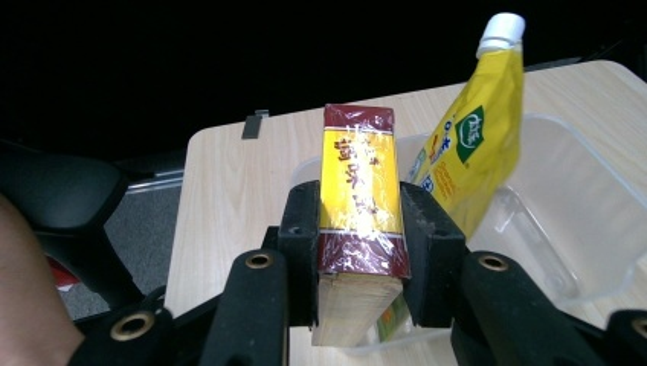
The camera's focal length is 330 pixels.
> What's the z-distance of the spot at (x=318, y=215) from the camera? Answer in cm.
8.6 centimetres
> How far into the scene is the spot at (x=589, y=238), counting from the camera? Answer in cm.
26.7 centimetres
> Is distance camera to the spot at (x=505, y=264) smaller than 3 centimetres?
Nope
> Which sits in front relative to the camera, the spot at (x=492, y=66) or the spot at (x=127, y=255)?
The spot at (x=492, y=66)
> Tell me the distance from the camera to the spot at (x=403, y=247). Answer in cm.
8.5 centimetres
